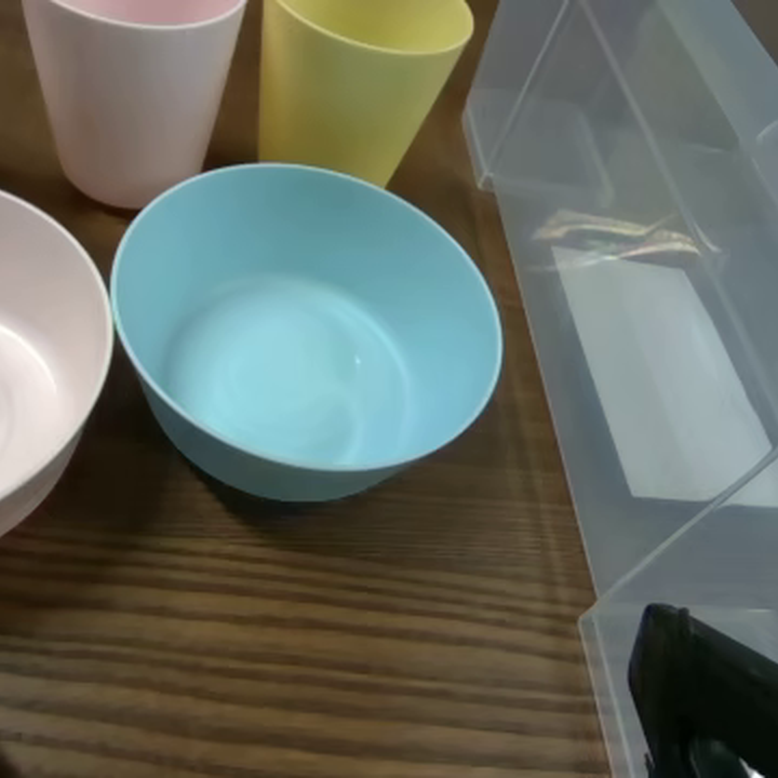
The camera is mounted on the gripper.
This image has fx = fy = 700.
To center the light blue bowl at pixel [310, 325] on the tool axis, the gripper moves 0.004 meters right and 0.022 meters down.
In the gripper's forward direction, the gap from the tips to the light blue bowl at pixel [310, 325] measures 0.178 meters.
